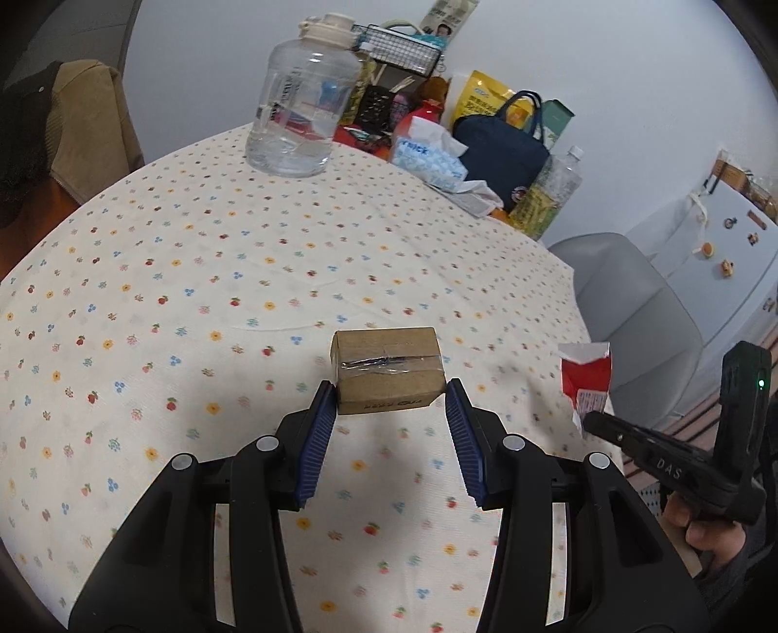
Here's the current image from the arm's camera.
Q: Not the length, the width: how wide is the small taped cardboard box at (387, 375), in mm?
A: 46 millimetres
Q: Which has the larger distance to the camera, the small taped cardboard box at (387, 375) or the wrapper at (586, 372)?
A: The wrapper
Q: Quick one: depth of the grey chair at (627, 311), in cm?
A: 52.4 centimetres
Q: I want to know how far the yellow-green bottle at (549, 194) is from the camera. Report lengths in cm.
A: 50.9 centimetres
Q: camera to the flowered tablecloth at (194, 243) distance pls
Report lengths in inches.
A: 8.3 inches
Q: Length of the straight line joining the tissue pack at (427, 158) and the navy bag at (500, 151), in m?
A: 0.195 metres
